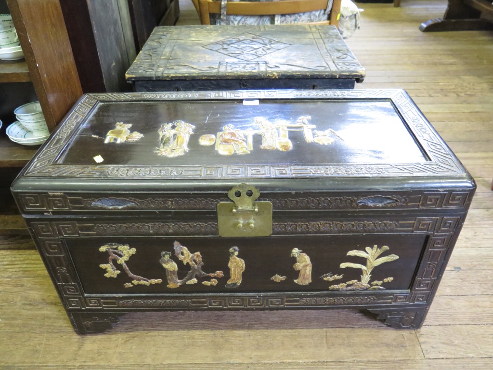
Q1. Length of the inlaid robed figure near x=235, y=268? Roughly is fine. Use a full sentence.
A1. The longest measurement of the inlaid robed figure near x=235, y=268 is around 0.1 m.

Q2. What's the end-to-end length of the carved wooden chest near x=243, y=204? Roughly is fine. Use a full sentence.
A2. The real-world length of the carved wooden chest near x=243, y=204 comes to approximately 1.0 m.

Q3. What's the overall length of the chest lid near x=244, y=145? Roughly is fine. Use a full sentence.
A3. The longest measurement of the chest lid near x=244, y=145 is around 0.9 m.

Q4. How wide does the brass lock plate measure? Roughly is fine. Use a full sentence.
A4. The brass lock plate is roughly 0.1 m across.

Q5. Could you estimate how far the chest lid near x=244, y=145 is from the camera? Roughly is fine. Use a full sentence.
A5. Along the camera's viewing axis, the chest lid near x=244, y=145 is 1.4 m out.

